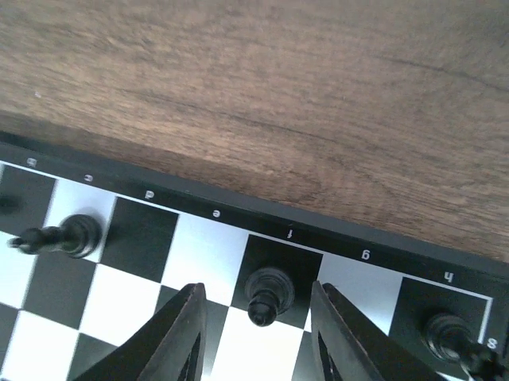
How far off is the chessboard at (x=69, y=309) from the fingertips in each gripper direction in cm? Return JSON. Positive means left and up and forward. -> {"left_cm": 8.5, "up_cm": -3.7, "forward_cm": 3.0}
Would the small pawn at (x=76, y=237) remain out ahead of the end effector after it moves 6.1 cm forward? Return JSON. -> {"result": false}
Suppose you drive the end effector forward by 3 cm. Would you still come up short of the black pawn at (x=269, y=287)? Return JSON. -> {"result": false}
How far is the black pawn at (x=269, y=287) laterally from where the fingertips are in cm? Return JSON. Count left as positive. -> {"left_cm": -0.4}
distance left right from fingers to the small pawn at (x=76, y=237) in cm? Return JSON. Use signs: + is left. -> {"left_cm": 7.6}
